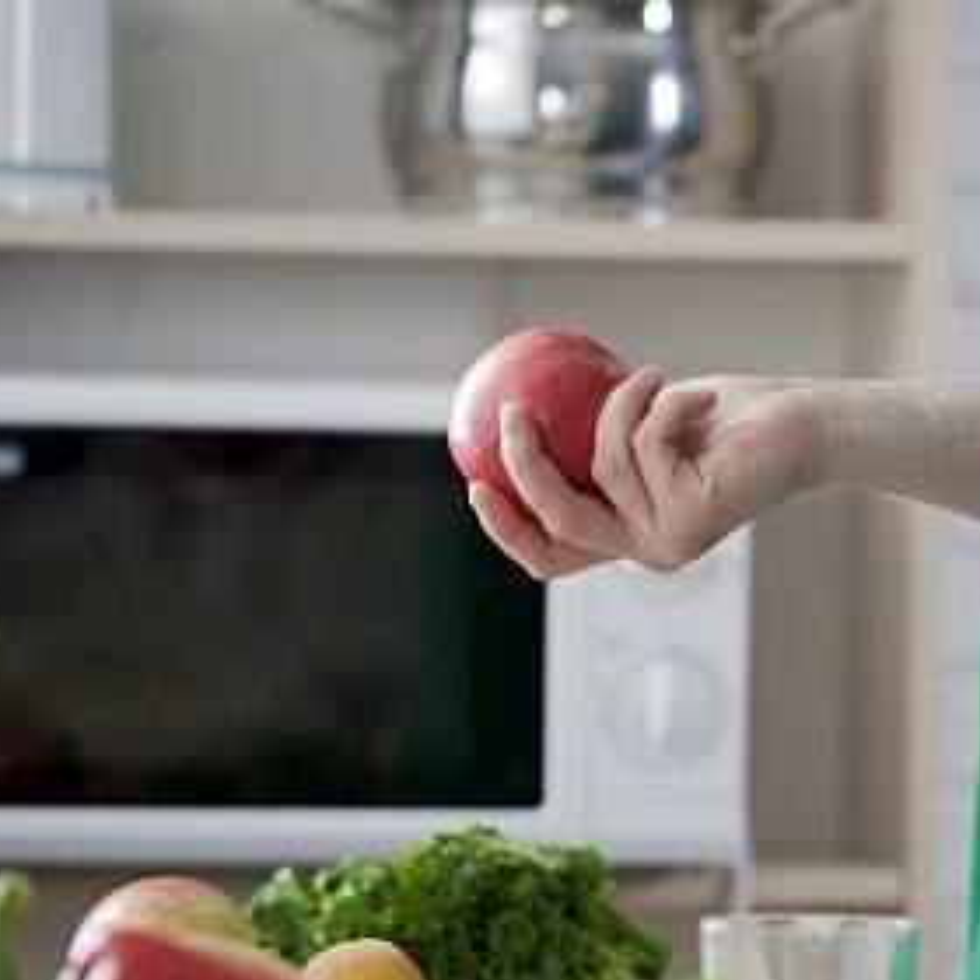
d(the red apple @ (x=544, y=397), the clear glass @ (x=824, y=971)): 0.33 meters
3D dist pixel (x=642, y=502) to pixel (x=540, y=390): 0.10 meters
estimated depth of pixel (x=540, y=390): 2.34 meters
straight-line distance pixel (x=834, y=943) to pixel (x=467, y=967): 0.34 meters
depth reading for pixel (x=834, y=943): 2.12 meters
